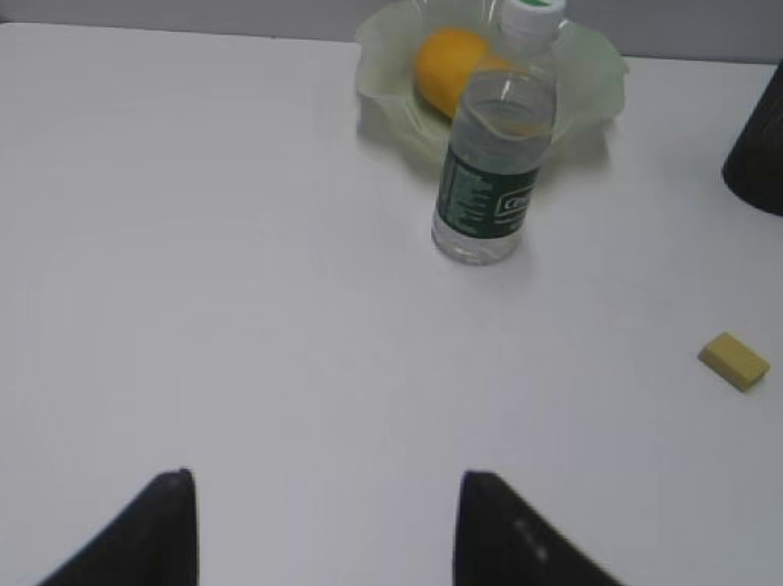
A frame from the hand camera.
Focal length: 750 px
**Question:** On a centred gripper, which side is a bumper pad against the yellow eraser least needed, left or right?
**Answer:** Left

**Question:** If a vertical crop line were drawn between the yellow eraser and the bottle cap located at <532, 9>, which side, left or right, should you keep to retain the yellow eraser?
**Answer:** Right

**Question:** Which side of the image, left or right, is nearer to the bottle cap located at <532, 9>?
**Answer:** Right

